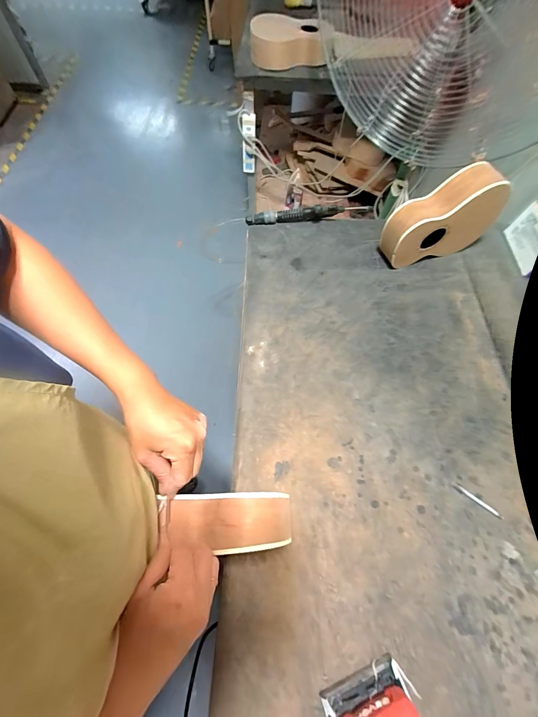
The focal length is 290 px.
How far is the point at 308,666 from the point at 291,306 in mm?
570

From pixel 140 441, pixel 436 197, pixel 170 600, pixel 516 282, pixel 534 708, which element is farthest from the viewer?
pixel 516 282

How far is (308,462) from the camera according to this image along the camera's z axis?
1.633 feet

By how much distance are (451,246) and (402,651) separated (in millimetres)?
747

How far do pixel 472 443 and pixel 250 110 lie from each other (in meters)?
1.452

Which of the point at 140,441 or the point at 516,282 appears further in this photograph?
the point at 516,282

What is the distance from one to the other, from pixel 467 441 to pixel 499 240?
0.527 m

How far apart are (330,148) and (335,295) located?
1438mm

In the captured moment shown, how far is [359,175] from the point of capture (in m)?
1.680

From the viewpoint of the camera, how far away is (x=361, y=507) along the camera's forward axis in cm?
47.2

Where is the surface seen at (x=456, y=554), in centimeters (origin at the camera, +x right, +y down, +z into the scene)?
(28.7, 30.0, 44.9)

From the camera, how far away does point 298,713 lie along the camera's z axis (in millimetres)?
366

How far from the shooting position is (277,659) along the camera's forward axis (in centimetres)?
39.1

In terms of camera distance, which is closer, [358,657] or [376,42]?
[358,657]

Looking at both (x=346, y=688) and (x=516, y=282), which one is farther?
(x=516, y=282)

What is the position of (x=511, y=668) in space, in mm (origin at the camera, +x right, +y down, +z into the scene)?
(323, 414, 391)

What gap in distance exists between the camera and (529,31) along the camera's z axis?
66.1 centimetres

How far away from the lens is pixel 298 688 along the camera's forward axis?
1.243ft

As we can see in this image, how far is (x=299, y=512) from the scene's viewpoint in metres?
0.468

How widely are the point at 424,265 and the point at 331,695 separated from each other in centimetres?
77.5

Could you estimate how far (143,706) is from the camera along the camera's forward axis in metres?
0.236

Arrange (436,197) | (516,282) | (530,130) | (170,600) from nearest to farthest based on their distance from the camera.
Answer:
(170,600), (436,197), (516,282), (530,130)

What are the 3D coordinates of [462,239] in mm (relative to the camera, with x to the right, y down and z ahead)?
(438, -270, 665)
